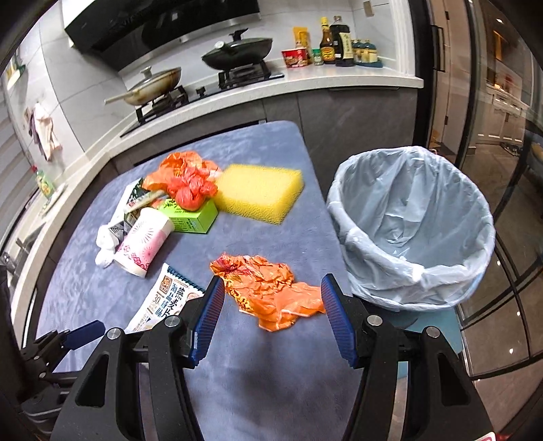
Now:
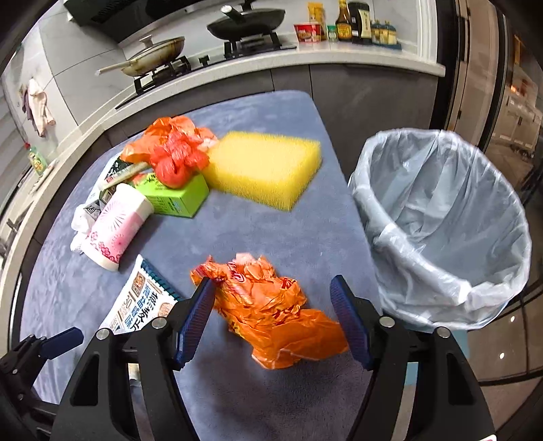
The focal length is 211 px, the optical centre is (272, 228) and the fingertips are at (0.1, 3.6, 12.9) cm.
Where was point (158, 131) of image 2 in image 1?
[171, 163]
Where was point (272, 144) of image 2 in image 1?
[265, 173]
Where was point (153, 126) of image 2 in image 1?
[166, 159]
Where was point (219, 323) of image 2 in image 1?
[231, 306]
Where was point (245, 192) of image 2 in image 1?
[246, 212]
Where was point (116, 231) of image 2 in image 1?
[146, 244]
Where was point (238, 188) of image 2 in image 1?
[240, 209]
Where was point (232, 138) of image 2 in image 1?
[233, 170]
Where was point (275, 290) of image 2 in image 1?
[274, 269]
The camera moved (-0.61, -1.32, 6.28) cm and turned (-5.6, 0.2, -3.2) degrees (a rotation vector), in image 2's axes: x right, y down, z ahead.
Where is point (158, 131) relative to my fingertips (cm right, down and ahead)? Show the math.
Same point in image 1: (171, 163)
Lens distortion: too large to triangulate
Depth by eye ≈ 23.4 cm
Right of the camera ≈ -15.5 cm
Down from the camera ≈ -13.2 cm
Offset = (right, down, depth) - fingertips = (-15.5, -13.2, 23.4) - (0.1, 3.6, 12.9) = (-15.6, -16.8, 10.5) cm
Between the fingers? no
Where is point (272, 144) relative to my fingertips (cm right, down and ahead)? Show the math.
Same point in image 1: (265, 173)
Lens distortion: small
Without the rotation = (265, 173) rotated by (5.6, -0.2, 3.2) degrees = (268, 150)
Parallax in y = 150 - 144 = 6 px, too small to triangulate
Depth by eye ≈ 20.1 cm
Right of the camera ≈ 0.0 cm
Down from the camera ≈ -8.5 cm
Offset = (right, down, depth) - fingertips = (0.0, -8.5, 20.1) - (0.1, 3.6, 12.9) = (-0.1, -12.1, 7.2) cm
Between the fingers? no
